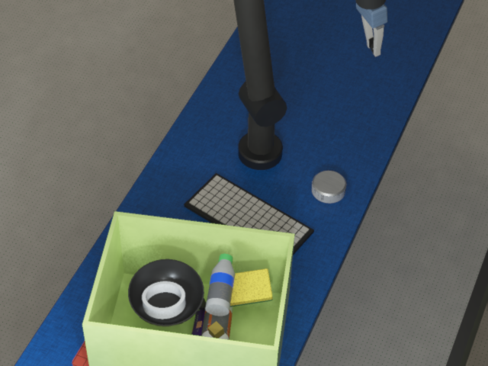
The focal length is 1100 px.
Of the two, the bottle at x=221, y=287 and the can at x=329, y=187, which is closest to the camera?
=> bottle
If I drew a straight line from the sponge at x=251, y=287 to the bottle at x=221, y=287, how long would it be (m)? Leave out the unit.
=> 0.09
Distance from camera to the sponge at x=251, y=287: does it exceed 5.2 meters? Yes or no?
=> no
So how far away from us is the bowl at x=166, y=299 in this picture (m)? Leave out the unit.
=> 2.37
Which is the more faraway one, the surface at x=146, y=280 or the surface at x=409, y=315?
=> surface at x=409, y=315
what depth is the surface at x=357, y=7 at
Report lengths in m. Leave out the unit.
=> 2.65
